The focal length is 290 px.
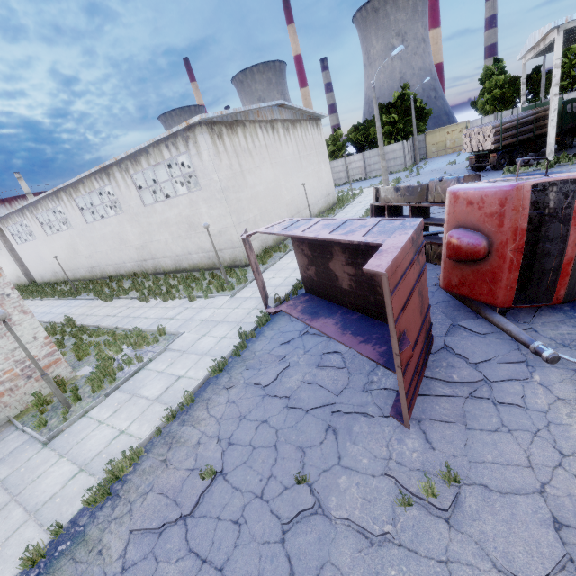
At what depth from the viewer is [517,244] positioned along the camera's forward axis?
6262 millimetres

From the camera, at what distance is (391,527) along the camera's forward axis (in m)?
3.92

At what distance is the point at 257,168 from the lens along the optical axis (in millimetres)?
18500

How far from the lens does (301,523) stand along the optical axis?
4.32 metres

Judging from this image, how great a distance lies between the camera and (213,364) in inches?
348

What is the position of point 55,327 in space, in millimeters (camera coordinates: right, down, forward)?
(-13253, 2230, 16406)

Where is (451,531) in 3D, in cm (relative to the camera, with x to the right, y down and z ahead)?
(214, 319, 377)

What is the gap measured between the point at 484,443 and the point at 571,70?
5516 cm

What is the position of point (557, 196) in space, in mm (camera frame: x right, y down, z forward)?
(5762, -1953, 6156)

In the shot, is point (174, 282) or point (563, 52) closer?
point (174, 282)

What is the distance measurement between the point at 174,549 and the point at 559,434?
6.24 m

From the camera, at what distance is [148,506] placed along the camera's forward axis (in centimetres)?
522

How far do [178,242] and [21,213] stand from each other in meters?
21.1

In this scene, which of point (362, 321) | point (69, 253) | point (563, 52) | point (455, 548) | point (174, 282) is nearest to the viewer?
point (455, 548)

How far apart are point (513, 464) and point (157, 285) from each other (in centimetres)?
1848

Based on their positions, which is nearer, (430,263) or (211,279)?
(430,263)

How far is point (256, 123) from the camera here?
1856 cm

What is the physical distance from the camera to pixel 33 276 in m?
34.1

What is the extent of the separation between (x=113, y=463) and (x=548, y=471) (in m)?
7.44

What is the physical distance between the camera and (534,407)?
196 inches

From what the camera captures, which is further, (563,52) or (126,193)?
(563,52)

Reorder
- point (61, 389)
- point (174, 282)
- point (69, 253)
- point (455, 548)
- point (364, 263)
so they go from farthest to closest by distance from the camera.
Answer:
point (69, 253) > point (174, 282) > point (61, 389) > point (364, 263) > point (455, 548)

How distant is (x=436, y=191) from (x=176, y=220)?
1489 cm
